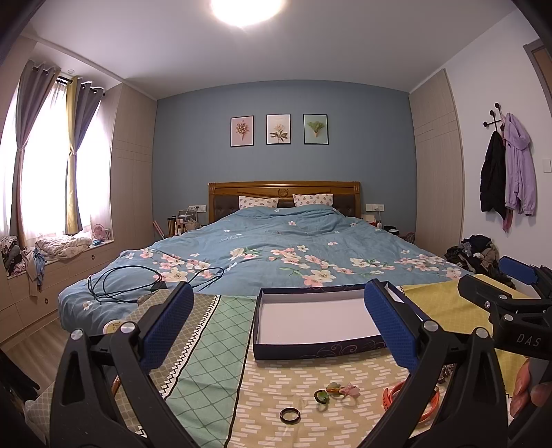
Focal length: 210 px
Question: Is the spot at 385,132 more in the foreground than the spot at 248,68? Yes or no?
Answer: No.

Question: Which has the larger depth value, the spot at 352,306 or the spot at 338,50?
Answer: The spot at 338,50.

Question: Depth estimate for the spot at 115,155, please. A rough figure will do.
Answer: 180 cm.

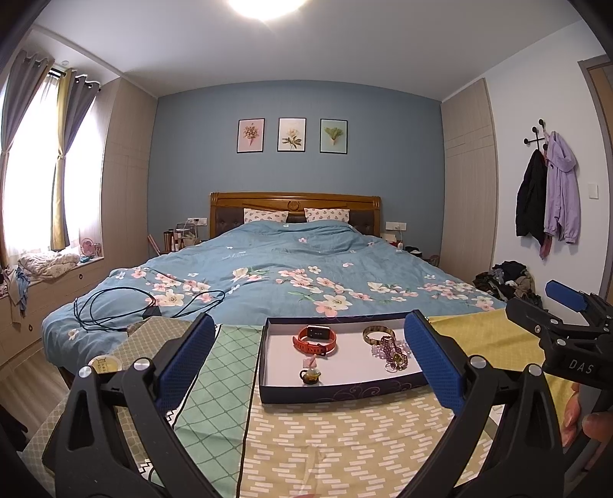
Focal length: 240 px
Question: Which has the larger depth value, the spot at 408,197 or the spot at 200,255?
Answer: The spot at 408,197.

Question: Depth estimate for the spot at 375,130, please. A rough figure will do.
Answer: 233 cm.

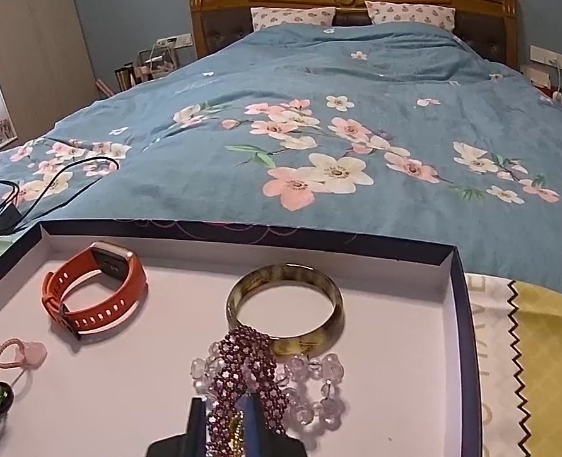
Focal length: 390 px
Question: Which has the larger depth value, the spot at 197,335 or the spot at 17,154?
Answer: The spot at 17,154.

Question: Depth estimate for the spot at 88,194, please. A rough figure will do.
Answer: 51 cm.

